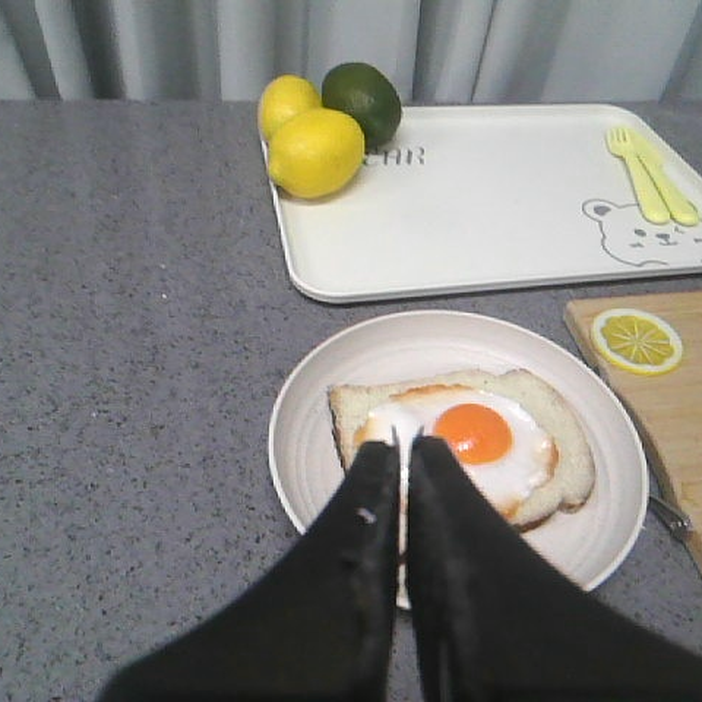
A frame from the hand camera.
Query: If the camera pans right, does the lemon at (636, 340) leave the frame later or earlier than whatever is at the centre right now?
Result: later
Query: Which way should a virtual pan shift the view, right or left, so that the lemon drifts toward the centre?
Result: right
